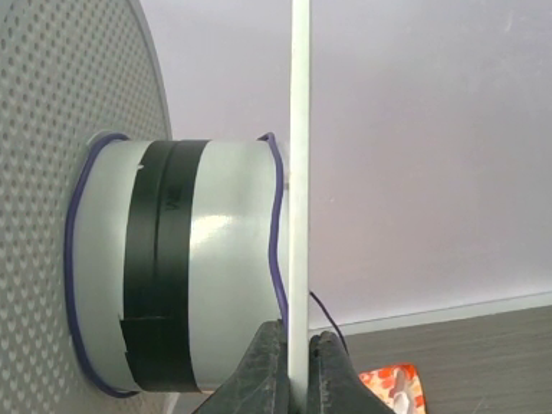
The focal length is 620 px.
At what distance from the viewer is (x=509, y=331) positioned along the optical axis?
80.6 centimetres

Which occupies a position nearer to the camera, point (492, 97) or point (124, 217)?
point (124, 217)

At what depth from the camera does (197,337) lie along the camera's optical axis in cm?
16.6

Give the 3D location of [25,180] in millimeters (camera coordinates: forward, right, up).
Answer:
(143, -55, 6)

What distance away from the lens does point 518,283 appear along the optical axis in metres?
0.832

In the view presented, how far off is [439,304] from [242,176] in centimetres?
78.8

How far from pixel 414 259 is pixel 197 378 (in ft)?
2.359

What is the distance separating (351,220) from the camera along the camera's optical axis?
84.7 centimetres

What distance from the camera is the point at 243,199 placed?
0.167 meters

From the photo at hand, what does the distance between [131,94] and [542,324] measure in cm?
72.6

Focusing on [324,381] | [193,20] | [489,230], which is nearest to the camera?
[324,381]

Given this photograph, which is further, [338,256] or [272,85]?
[338,256]

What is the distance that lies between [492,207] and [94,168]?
0.667 metres

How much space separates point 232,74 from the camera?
2.468ft

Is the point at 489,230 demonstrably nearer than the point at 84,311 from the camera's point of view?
No

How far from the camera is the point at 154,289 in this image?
164 millimetres

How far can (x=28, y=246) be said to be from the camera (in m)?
0.143

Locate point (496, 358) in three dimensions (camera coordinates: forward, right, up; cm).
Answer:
(78.3, 29.0, -19.8)

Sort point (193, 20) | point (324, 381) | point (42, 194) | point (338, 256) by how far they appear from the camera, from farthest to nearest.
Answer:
point (338, 256) → point (193, 20) → point (42, 194) → point (324, 381)

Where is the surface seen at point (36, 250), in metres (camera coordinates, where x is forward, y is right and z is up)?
(0.147, -0.055, -0.010)

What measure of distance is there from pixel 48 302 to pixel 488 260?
0.754m

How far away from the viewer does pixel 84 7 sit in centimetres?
17.5

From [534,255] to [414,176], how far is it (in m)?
0.196
